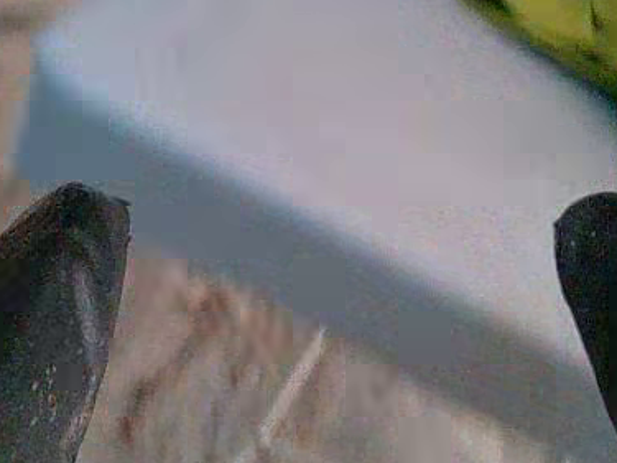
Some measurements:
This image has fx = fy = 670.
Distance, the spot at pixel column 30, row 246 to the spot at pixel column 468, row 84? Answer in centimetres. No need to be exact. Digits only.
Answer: 21
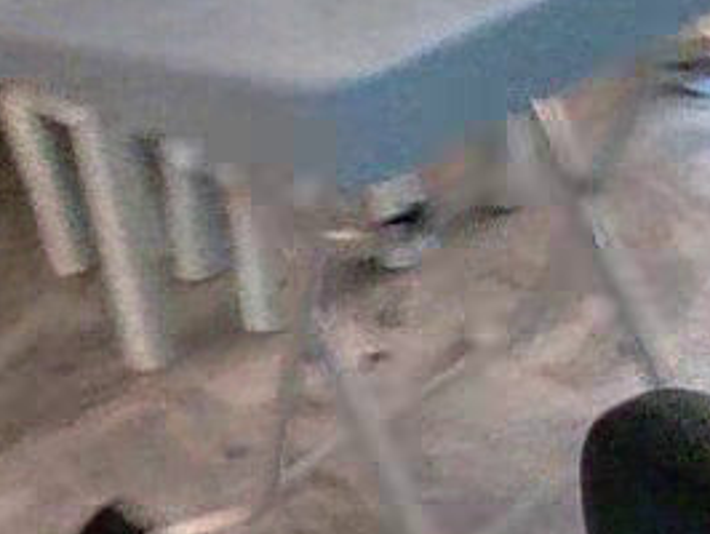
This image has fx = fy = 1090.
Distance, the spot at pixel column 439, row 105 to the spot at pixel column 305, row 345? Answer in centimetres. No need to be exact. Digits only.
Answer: 55
